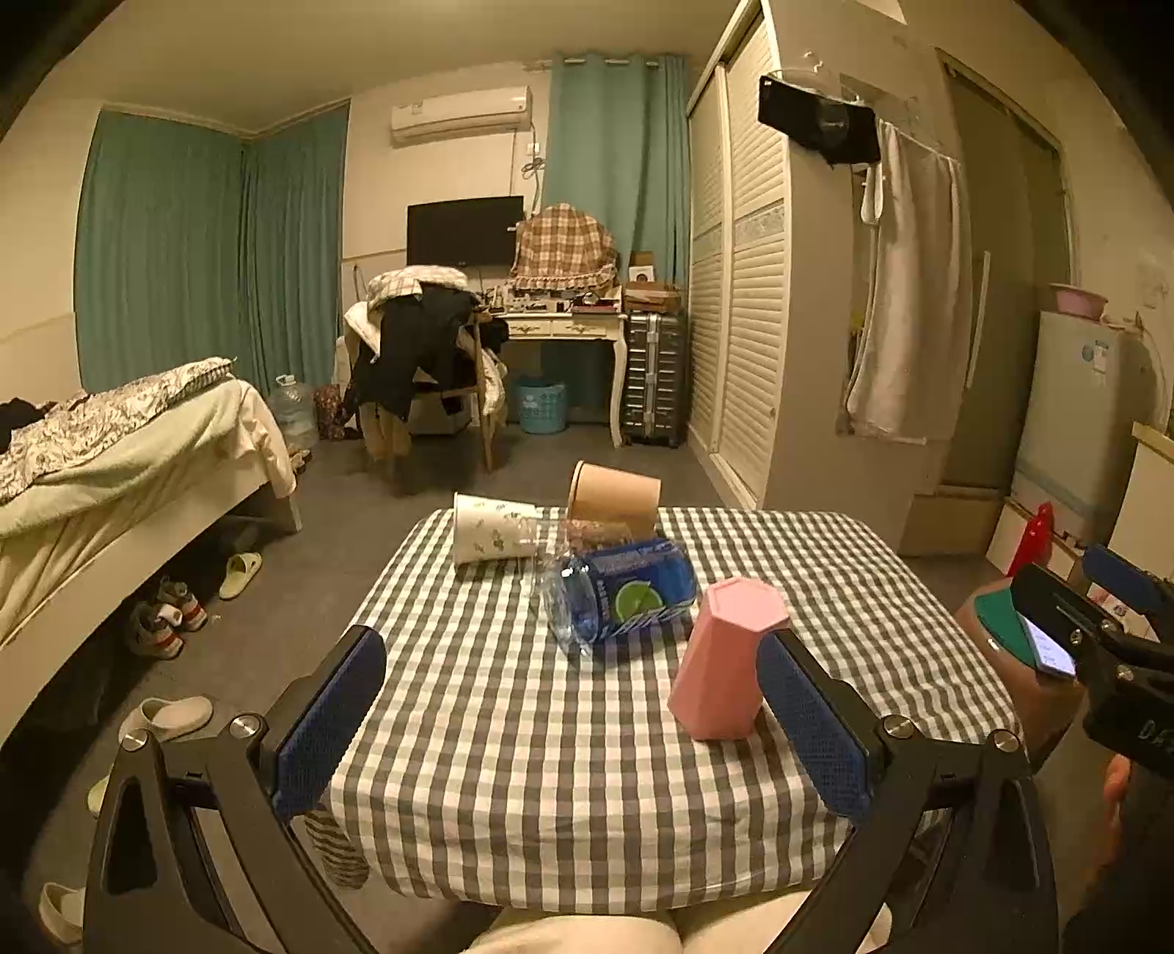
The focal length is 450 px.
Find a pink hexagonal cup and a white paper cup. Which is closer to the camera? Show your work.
Pink hexagonal cup: at (726, 659), depth ≈ 23.2 cm
White paper cup: at (487, 527), depth ≈ 42.4 cm
Compare the depths: 23.2 < 42.4
Closer to the camera: pink hexagonal cup
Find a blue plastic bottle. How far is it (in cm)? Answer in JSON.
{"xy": [624, 595], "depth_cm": 32.5}
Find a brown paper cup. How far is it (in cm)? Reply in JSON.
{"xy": [613, 500], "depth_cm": 44.2}
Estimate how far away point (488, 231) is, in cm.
230.5
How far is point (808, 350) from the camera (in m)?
1.08
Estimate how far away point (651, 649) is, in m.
0.34
